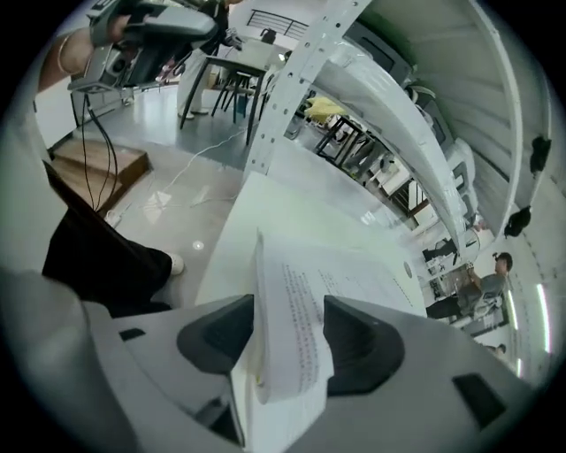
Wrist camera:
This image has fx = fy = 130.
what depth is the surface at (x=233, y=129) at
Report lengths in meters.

1.353m

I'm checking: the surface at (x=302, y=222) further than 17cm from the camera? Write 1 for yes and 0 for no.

1

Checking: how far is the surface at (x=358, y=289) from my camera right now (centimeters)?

16.4cm

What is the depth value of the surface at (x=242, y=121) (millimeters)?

1552mm

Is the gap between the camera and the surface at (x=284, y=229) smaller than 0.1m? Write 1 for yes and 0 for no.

0

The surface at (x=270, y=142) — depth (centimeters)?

23.8cm

